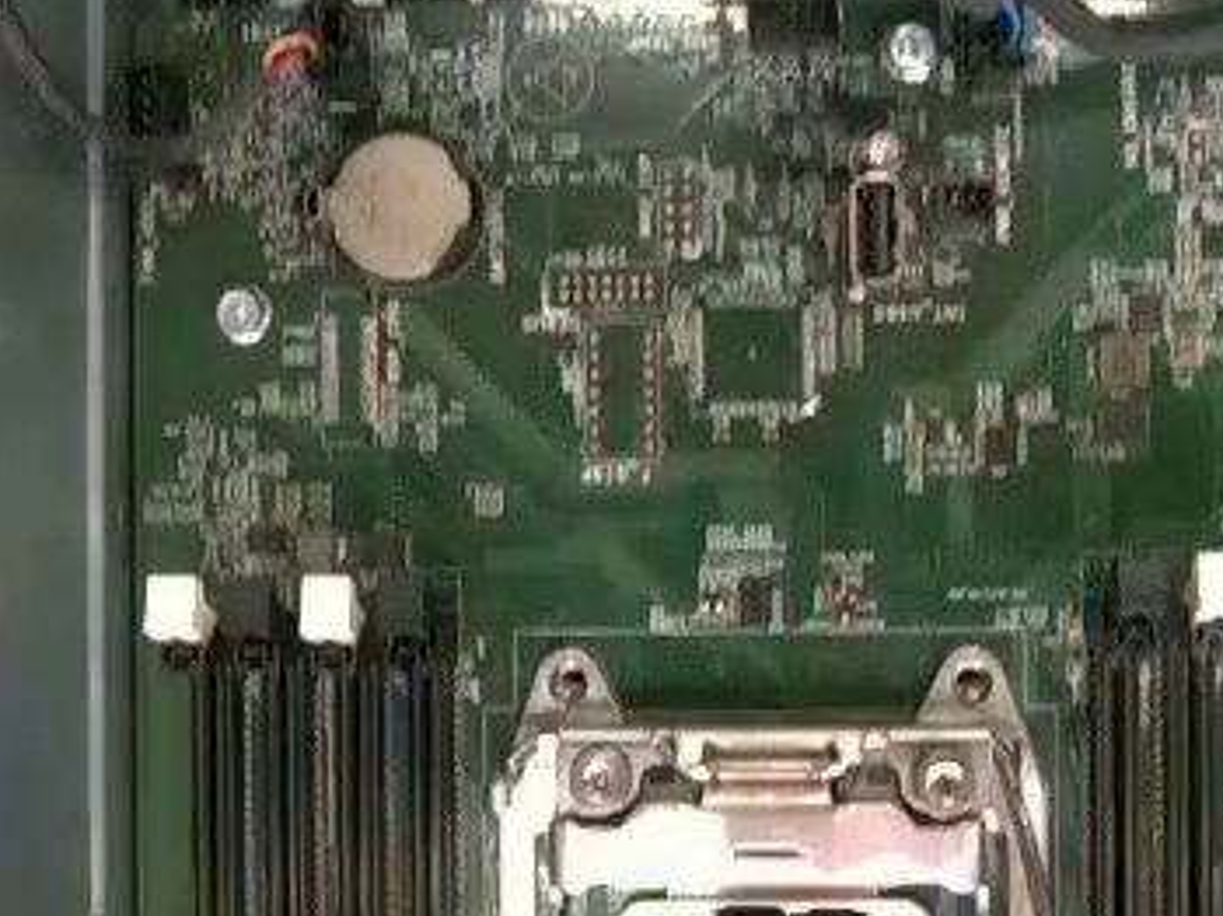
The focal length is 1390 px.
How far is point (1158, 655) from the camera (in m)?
0.188
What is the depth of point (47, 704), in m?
0.178
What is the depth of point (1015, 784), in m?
0.188
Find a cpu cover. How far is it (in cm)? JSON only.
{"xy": [777, 774], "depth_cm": 18.7}
